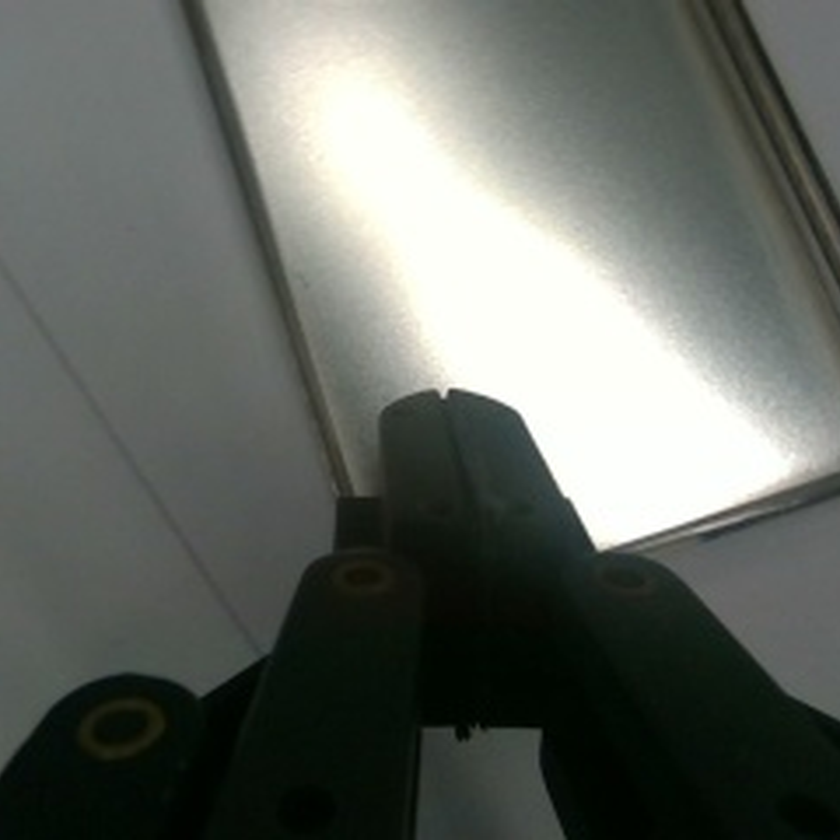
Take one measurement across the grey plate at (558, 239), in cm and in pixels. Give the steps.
Physical size ~ 8.1 cm
Opposite edges: (293, 316), (808, 156)
Size in pixels = sqrt((808 - 293)**2 + (316 - 156)**2) = 539 px
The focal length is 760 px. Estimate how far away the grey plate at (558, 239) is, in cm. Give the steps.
Distance from the camera = focal length * physical size / size in pixels = 760 * 8.1 / 539 = 11.4 cm
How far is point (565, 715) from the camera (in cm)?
6.8
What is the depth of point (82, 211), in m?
0.13
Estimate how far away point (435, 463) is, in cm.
8.6
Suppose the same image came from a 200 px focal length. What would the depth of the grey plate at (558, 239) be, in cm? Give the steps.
Distance from the camera = focal length * physical size / size in pixels = 200 * 8.1 / 539 = 3.0 cm
